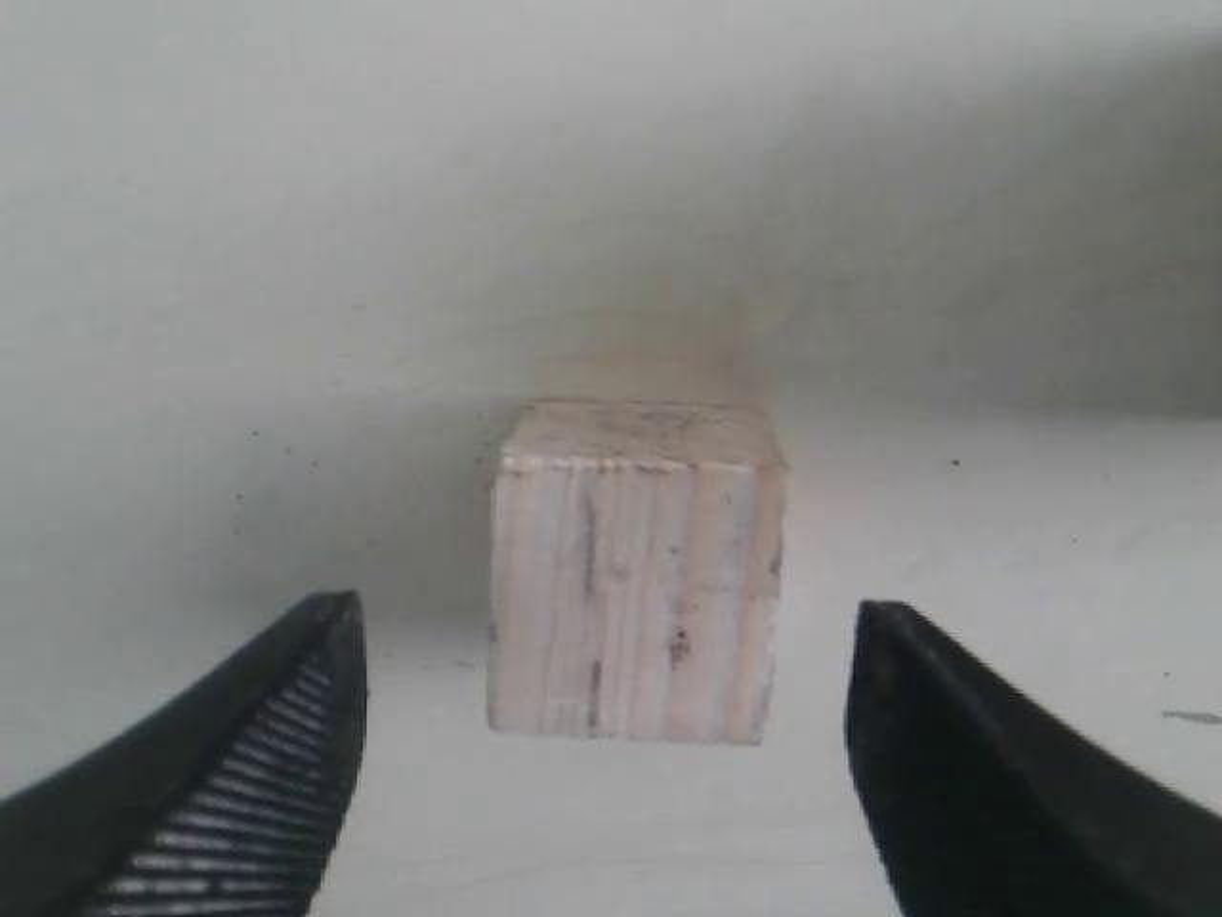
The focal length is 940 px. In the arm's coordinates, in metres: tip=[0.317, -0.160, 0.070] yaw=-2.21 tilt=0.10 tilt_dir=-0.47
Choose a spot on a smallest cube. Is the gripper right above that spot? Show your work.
Smallest cube: at (638, 514)
Where the gripper would land: (620, 548)
Offset right in the picture ≈ 0.003 m
Offset up in the picture ≈ 0.006 m
Picture right, in the arm's axes = (cos(yaw), sin(yaw)) = (cos(-2.21), sin(-2.21)) = (-0.597, -0.803)
Picture up, in the arm's axes = (-sin(yaw), cos(yaw)) = (0.803, -0.597)
Move = offset right * picture right + offset up * picture up = 0.003 * (-0.597, -0.803) + 0.006 * (0.803, -0.597) = (0.003, -0.006) m
Target = tip + move = (0.317, -0.160) + (0.003, -0.006) = (0.320, -0.166) m
Distance to move = sqrt(0.003^2 + (-0.006)^2) = 0.007 m
Lined up (within 0.02 m)? 0.007 < 0.02, so yes
